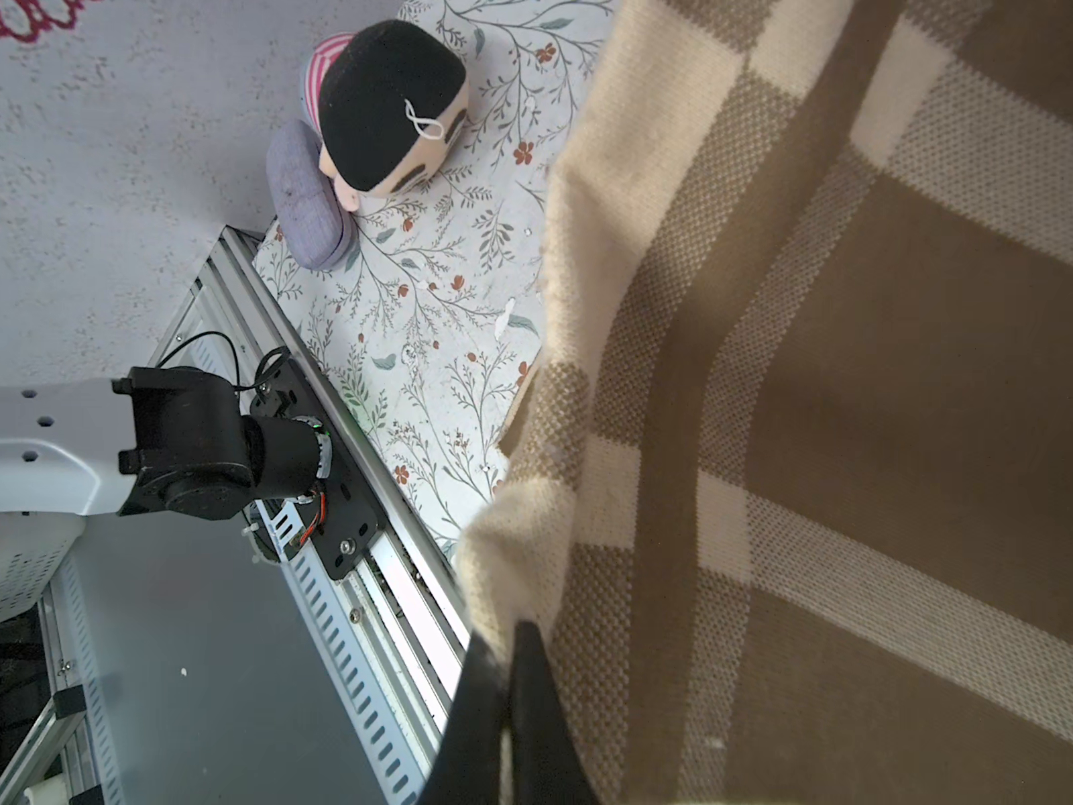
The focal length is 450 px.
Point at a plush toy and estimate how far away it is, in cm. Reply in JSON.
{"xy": [393, 85], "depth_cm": 30.6}
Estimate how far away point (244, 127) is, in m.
0.482
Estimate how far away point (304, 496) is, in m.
0.383
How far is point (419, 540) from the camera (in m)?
0.346
